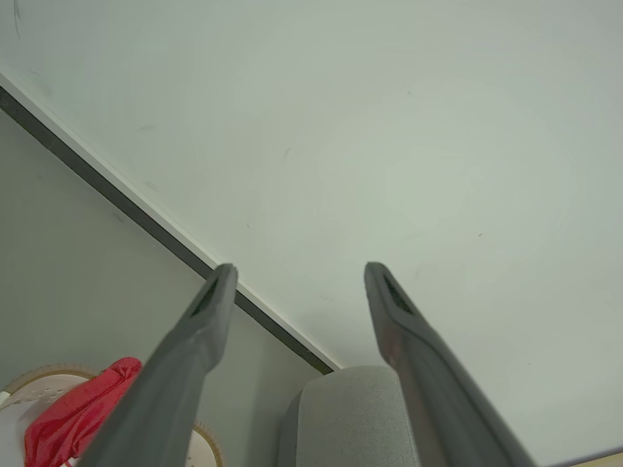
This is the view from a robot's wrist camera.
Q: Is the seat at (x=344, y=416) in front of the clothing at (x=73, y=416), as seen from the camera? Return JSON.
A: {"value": false}
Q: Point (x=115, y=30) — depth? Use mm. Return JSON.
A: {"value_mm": 503}
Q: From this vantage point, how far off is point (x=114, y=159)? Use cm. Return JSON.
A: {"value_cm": 61.9}
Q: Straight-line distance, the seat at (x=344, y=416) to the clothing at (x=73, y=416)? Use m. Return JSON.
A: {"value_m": 0.447}
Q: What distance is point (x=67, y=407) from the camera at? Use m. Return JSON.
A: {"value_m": 0.318}
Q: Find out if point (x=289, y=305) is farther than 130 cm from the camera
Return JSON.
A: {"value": false}
